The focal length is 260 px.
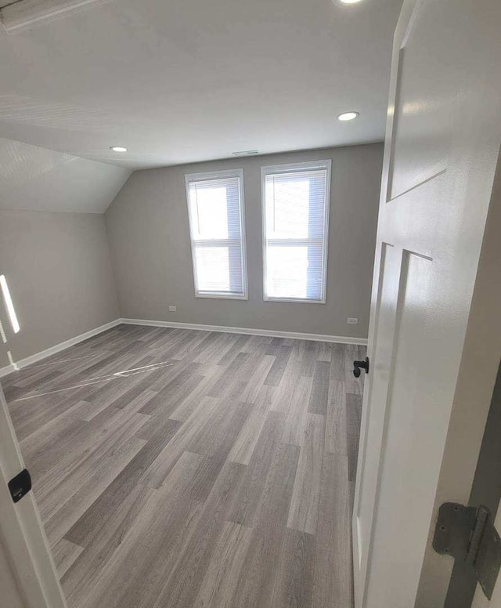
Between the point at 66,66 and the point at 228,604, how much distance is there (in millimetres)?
2644

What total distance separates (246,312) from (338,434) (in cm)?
221

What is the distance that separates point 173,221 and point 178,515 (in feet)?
11.4

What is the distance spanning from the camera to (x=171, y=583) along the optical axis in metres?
1.19

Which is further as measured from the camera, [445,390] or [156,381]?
[156,381]

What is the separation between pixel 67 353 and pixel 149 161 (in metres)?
2.75

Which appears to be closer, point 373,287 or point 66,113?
point 373,287

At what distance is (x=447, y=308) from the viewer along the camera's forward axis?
337 mm

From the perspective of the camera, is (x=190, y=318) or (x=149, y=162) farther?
(x=190, y=318)

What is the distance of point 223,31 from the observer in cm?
118

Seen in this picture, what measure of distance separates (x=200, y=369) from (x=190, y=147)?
2.43m

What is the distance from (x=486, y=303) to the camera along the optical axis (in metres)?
0.25

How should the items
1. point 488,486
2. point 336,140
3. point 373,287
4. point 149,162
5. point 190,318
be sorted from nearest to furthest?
point 488,486
point 373,287
point 336,140
point 149,162
point 190,318

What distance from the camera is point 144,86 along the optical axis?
158 centimetres

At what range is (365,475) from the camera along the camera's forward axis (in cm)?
106

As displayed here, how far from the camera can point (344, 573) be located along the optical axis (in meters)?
1.21

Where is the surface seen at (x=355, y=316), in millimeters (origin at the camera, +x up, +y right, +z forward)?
(-158, 1362, 3445)

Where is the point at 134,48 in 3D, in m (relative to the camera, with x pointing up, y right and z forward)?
(1.21, -0.55, 1.26)

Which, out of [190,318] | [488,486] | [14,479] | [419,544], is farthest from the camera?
[190,318]

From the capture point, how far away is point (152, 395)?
8.44 feet

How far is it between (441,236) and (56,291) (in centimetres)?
433

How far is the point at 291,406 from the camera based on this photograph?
7.75ft

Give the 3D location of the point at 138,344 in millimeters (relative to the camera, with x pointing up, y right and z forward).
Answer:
(-576, -1594, 3777)
